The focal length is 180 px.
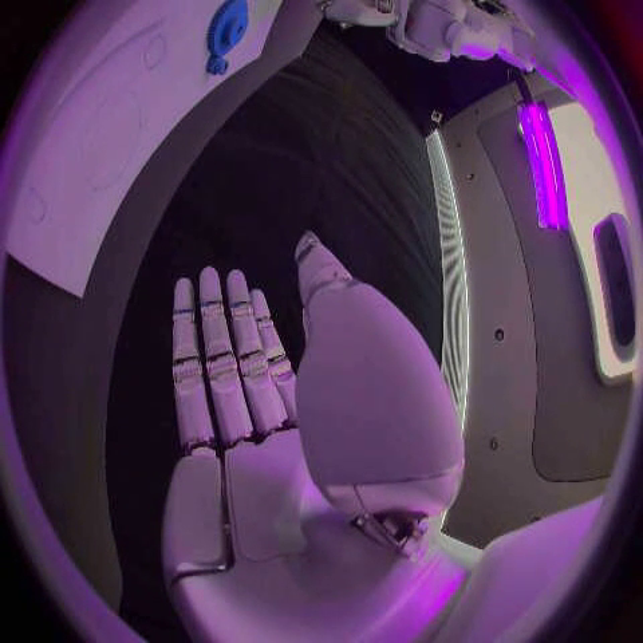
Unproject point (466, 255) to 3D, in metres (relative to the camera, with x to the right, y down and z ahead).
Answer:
(1.516, -0.534, 1.429)

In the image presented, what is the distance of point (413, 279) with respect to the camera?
1.21 m

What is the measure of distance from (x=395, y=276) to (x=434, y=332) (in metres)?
0.68

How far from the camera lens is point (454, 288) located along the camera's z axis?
1.49 m

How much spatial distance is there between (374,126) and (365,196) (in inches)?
28.03

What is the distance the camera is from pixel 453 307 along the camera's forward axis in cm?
148.3

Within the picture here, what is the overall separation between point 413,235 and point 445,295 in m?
0.69

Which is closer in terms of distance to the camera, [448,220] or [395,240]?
[395,240]

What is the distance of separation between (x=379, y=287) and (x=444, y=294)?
109.6 centimetres

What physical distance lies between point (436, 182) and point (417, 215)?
96.2 centimetres

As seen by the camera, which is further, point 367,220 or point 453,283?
point 453,283

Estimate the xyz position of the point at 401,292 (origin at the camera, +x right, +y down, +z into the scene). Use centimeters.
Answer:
(54.6, -14.7, 110.7)

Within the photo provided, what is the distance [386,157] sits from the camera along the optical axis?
114.4cm

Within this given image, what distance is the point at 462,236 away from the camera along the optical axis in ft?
4.82

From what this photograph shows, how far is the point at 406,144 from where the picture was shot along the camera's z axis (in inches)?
55.83

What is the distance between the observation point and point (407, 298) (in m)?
1.16

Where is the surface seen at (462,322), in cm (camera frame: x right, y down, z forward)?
(138.2, 1.1, 140.2)

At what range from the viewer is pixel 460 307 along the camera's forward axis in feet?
4.71

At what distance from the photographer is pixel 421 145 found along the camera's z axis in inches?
66.50

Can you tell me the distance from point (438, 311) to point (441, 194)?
120.4 cm

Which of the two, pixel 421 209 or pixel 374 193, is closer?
pixel 374 193
